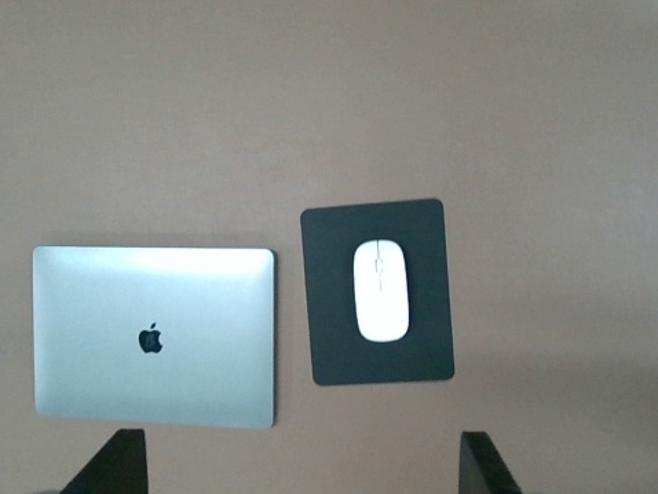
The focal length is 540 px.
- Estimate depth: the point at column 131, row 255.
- about 0.646 m
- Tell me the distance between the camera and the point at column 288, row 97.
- about 0.625 m
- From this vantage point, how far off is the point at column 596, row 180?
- about 0.585 m
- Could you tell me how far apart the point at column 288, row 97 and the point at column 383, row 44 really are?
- about 0.124 m
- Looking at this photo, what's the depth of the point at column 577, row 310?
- about 0.588 m
